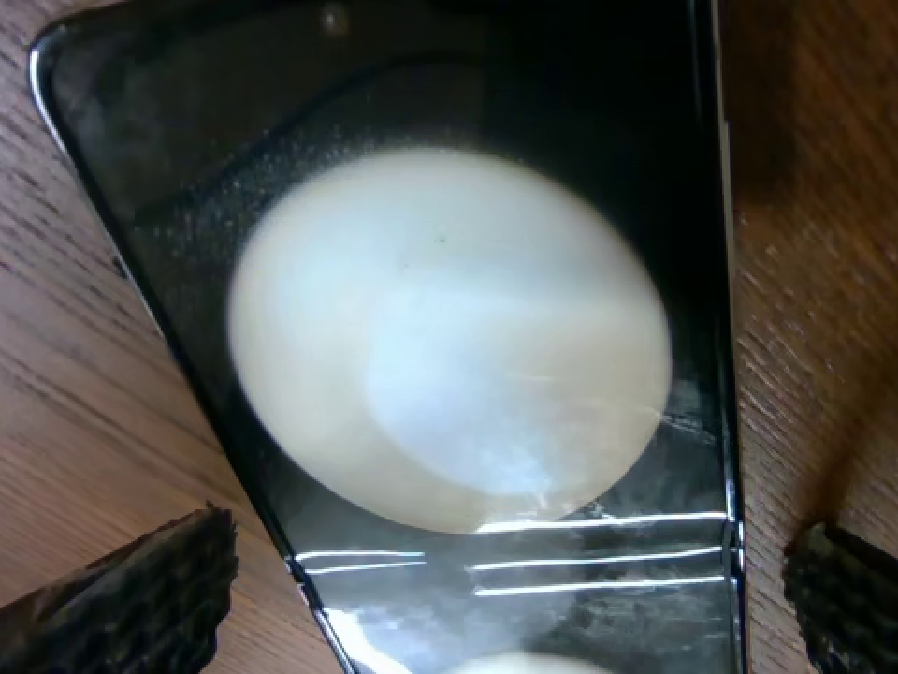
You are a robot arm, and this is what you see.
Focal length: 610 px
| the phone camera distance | 0.066 m. |
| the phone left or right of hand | Left. |
